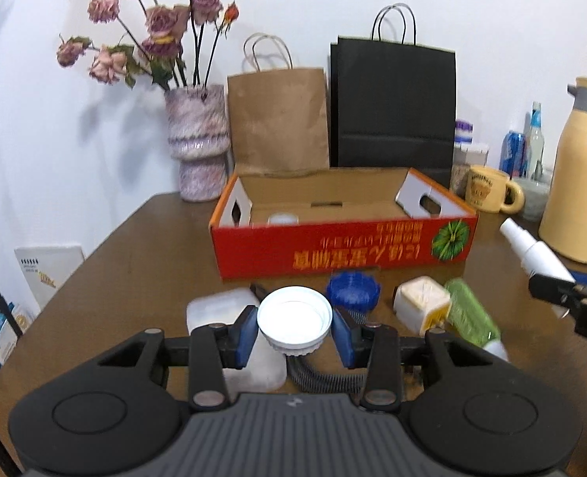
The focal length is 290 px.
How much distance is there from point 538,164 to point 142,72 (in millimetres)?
997

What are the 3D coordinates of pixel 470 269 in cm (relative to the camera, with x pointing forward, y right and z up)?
(34.1, 23.6, -4.1)

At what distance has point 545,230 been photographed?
0.386 meters

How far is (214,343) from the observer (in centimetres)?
8.9

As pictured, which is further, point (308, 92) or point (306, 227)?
point (308, 92)

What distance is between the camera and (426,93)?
49.4 cm

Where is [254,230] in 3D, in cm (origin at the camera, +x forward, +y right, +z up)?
(30.9, -4.2, 0.8)

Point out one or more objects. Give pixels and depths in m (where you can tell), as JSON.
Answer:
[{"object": "coiled grey cable", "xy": [317, 375]}, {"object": "green bottle", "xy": [471, 316], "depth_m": 0.227}, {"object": "notched blue lid", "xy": [353, 289], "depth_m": 0.290}, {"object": "white cap", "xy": [295, 321]}, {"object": "translucent white block", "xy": [223, 306], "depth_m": 0.236}, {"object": "table", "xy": [133, 253], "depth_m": 0.407}]

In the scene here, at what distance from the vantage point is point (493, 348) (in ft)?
0.624

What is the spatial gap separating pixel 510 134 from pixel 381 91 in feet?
1.418

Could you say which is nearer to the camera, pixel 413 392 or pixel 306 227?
pixel 413 392

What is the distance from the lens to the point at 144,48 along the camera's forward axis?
37.3cm

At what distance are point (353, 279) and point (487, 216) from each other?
1.286 feet

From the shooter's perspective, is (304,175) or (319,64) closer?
(304,175)

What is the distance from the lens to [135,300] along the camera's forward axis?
30.7cm

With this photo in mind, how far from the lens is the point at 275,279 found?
13.40 inches

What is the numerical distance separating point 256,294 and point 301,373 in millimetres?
86

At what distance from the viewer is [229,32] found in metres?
0.532
